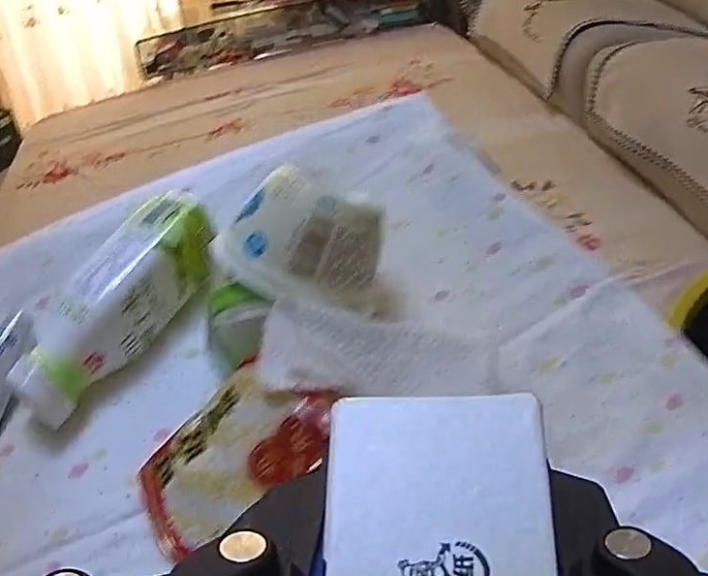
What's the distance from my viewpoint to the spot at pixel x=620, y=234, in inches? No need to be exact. about 45 in
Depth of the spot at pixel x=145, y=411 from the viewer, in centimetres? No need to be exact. about 30 cm
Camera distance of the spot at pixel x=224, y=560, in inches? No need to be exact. about 3 in
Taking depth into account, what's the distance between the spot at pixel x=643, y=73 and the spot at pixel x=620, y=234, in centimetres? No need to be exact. about 39 cm
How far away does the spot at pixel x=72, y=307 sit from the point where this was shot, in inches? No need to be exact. about 12 in
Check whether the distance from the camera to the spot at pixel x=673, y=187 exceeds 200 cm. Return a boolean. false
